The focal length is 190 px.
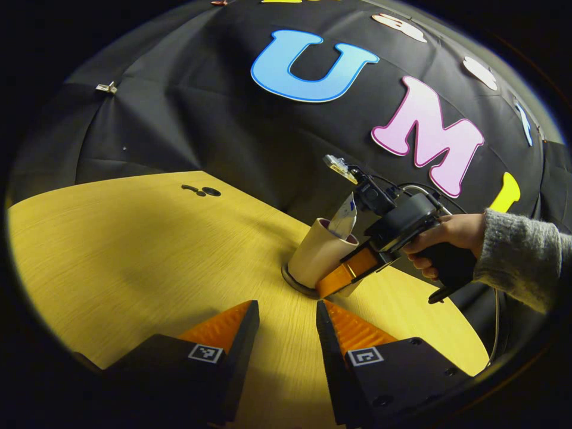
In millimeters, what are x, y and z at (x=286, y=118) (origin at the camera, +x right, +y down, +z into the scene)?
(-1, -287, 446)

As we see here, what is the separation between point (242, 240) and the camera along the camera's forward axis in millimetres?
343

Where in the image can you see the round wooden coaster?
[291, 281]

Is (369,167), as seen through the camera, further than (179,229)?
Yes

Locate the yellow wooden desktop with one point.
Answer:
(120, 262)

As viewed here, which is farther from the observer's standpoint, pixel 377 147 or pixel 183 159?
pixel 183 159

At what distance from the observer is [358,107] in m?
0.395

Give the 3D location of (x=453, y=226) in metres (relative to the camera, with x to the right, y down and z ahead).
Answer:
(0.184, 0.014, 0.150)

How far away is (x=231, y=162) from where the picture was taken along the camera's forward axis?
0.552 meters

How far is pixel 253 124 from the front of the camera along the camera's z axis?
0.473 m

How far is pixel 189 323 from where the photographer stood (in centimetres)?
14.3

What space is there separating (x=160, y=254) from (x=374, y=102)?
0.585 metres

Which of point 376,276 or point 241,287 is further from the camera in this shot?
point 376,276

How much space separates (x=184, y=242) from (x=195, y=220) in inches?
3.03

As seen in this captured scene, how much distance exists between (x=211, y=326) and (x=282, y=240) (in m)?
0.330

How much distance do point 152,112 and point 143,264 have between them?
1.856 ft

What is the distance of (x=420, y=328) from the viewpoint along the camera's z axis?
27.2 centimetres

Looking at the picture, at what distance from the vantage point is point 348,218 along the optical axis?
24.0cm

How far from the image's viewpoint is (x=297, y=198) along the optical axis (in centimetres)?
57.5
